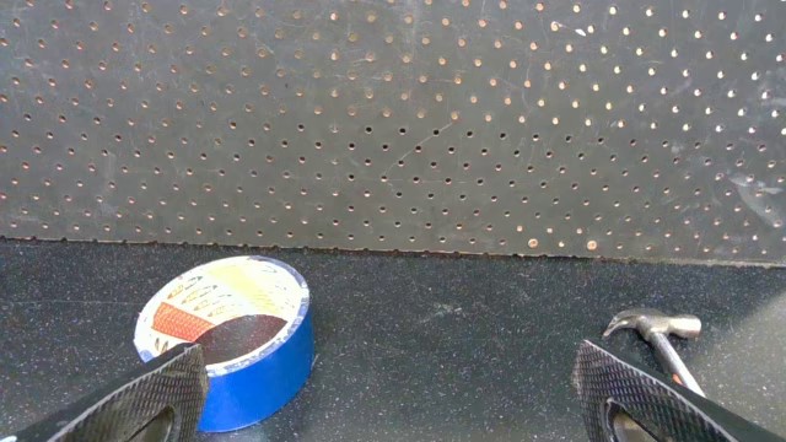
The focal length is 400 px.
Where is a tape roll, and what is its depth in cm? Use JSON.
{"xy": [230, 307], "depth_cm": 27.0}
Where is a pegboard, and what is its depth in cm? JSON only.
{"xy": [473, 127], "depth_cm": 30.2}
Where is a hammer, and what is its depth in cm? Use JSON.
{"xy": [656, 325], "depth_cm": 27.0}
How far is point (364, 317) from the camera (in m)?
0.286
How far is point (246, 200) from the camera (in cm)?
32.7
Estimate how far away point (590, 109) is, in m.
0.298
